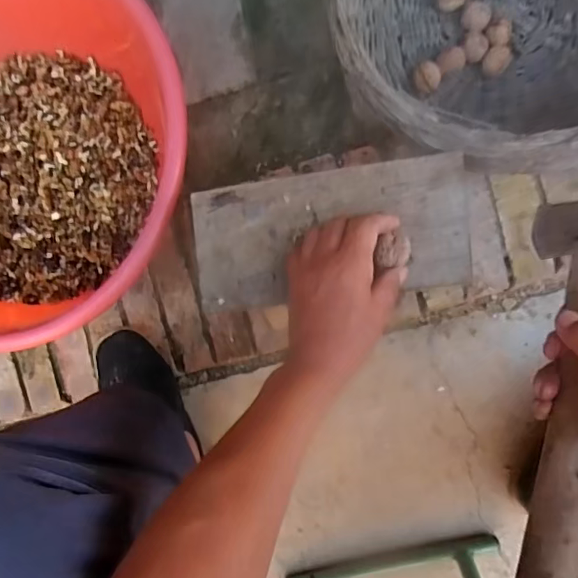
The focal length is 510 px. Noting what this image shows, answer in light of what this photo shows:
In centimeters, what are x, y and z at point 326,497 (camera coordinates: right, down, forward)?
(5.5, 30.6, 71.4)

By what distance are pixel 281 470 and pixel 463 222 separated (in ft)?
0.950

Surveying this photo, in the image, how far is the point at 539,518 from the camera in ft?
1.087

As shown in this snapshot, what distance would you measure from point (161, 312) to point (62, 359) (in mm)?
162

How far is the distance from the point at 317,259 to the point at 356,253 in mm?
35

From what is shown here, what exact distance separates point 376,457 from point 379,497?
0.059m

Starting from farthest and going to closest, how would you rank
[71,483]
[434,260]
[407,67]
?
1. [407,67]
2. [434,260]
3. [71,483]

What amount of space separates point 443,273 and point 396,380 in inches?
10.45

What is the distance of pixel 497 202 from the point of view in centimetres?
69.2

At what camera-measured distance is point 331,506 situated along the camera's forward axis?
71.3 centimetres

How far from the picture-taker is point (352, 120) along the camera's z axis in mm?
716

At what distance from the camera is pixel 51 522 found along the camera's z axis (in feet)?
0.895

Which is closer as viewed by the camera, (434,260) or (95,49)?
(434,260)

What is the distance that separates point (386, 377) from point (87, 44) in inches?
24.04

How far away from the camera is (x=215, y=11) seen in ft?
2.446

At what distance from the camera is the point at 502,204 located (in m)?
0.691

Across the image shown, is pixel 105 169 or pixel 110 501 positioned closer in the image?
pixel 110 501

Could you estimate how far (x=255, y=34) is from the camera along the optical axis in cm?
73.9

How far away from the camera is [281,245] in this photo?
503mm

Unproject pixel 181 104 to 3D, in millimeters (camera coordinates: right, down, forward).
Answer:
(-115, -190, 569)

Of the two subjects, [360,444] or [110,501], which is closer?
[110,501]

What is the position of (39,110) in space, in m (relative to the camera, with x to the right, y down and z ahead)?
(-0.334, -0.233, 0.703)

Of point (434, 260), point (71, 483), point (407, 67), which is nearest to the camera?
point (71, 483)
